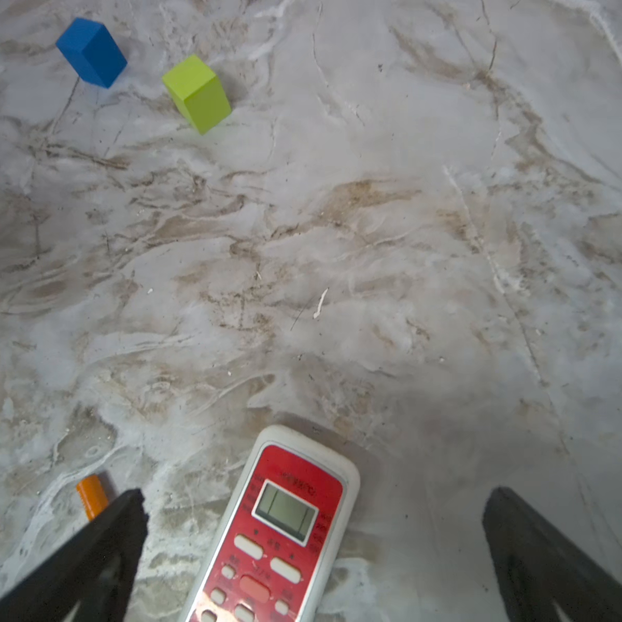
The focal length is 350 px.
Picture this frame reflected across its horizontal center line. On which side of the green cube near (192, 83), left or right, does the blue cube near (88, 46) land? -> left
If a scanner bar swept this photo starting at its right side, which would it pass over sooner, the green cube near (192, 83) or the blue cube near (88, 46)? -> the green cube
